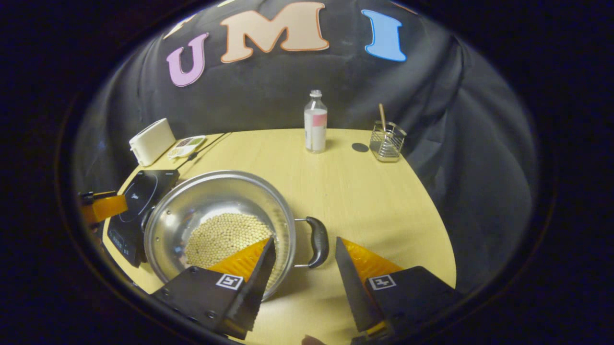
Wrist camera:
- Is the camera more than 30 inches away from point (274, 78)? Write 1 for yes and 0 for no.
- 0
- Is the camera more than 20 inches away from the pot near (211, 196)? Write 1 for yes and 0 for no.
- 0
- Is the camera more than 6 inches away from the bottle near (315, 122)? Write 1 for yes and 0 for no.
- 1
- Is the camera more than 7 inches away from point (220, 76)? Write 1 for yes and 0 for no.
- 1
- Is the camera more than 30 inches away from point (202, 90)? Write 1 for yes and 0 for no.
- 0
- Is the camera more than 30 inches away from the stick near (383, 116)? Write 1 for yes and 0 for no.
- 0
